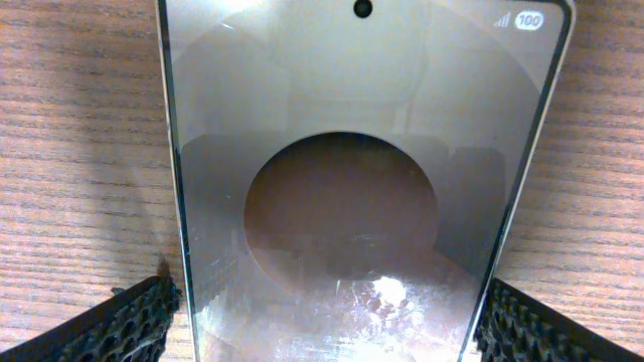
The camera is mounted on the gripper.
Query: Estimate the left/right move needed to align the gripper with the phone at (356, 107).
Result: Right 0.008 meters
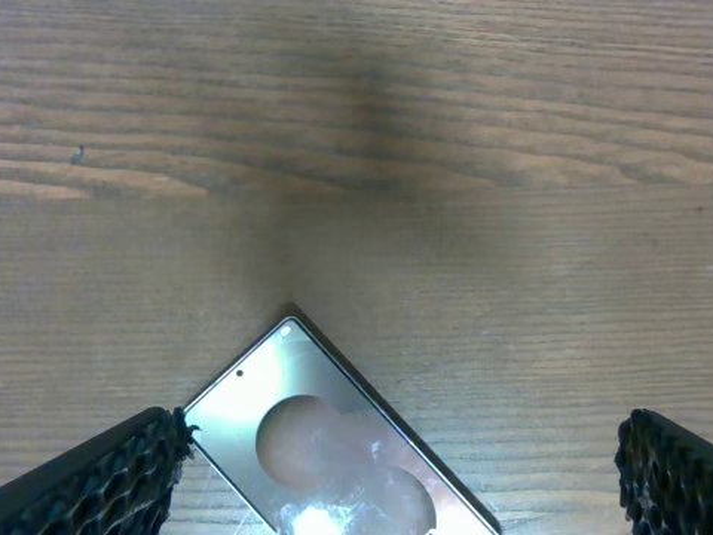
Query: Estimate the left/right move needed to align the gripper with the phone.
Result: Left 0.035 meters
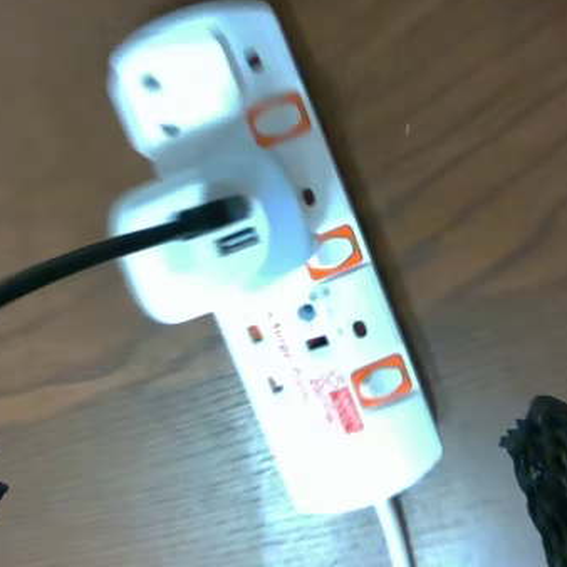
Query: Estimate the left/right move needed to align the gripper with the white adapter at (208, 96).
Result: Left 0.007 meters
